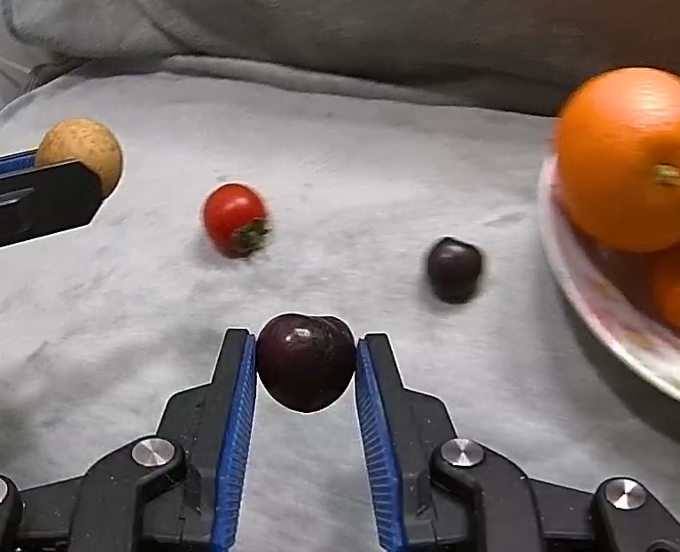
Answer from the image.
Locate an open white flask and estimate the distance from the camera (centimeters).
Not found.
Depth estimate for the point at (35, 188), please. I need it in centimeters. A rough figure will do. Number only.
13
Give the pixel coordinates of a dark cherry.
(304, 362)
What's the z-distance of the point at (251, 158) from the camera in centimeters? A rough figure will do. Number only.
30
